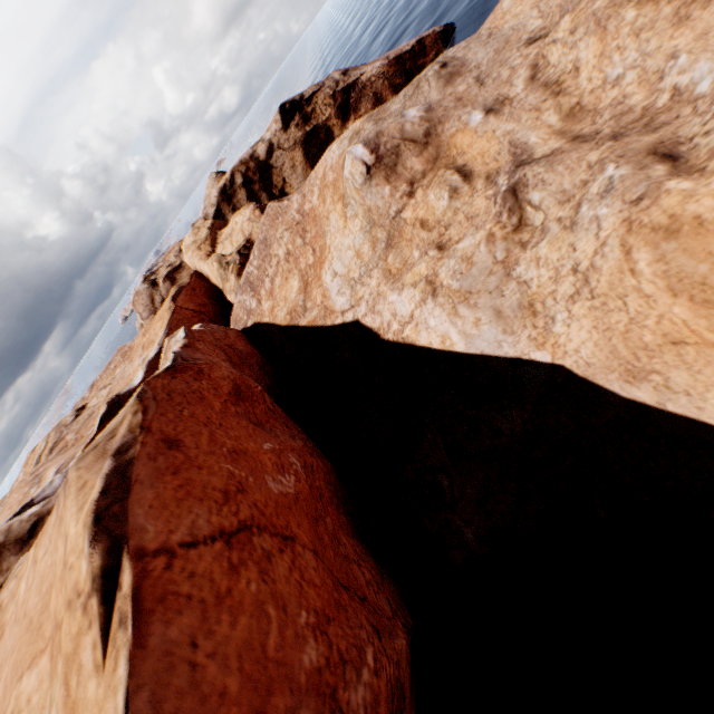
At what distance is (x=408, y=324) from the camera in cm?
1422

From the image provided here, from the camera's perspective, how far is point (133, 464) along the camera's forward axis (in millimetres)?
6379

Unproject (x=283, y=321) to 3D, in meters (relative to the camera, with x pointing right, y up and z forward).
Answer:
(-4.49, 2.16, 21.92)

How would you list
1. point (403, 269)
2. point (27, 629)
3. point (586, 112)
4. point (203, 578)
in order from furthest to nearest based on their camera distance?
point (403, 269) > point (586, 112) > point (27, 629) > point (203, 578)

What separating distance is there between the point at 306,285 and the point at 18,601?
56.3 feet

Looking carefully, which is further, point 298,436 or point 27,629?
point 298,436

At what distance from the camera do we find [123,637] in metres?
4.12

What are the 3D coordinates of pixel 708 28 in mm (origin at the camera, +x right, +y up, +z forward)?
(8958, 8362, 9086)

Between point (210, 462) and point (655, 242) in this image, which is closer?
point (210, 462)

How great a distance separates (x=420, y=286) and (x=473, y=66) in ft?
33.2

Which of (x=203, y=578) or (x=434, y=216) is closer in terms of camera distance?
(x=203, y=578)

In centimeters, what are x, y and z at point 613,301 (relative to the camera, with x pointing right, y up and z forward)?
(622, 134, 867)

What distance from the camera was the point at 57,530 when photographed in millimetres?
6637

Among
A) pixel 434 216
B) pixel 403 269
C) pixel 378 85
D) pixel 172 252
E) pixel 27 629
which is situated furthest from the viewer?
pixel 172 252

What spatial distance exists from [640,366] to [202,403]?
1081cm

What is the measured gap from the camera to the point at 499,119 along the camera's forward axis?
44.8 ft

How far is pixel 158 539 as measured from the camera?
16.9 feet

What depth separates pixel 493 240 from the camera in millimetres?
12172

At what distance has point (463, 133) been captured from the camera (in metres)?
14.6

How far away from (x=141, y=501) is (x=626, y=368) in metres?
10.5

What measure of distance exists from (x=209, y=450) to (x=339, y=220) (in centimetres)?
1523

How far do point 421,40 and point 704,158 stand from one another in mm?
44334

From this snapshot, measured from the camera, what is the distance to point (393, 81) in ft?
133
